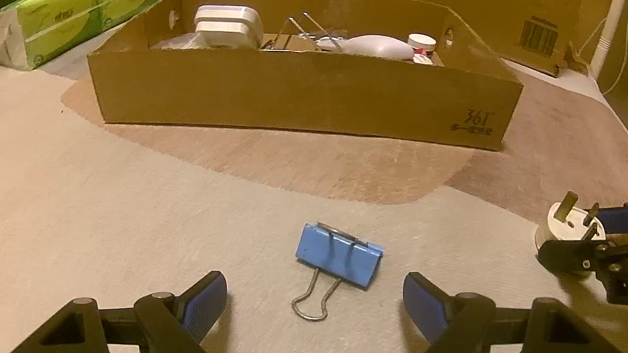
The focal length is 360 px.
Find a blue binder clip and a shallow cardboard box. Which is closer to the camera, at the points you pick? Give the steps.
Blue binder clip: pixel (326, 249), depth ≈ 17.9 cm
Shallow cardboard box: pixel (461, 102), depth ≈ 25.0 cm
Comparison: 17.9 < 25.0
Closer to the camera: blue binder clip
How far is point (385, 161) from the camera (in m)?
0.256
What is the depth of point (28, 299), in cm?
14.7
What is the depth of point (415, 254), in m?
0.199
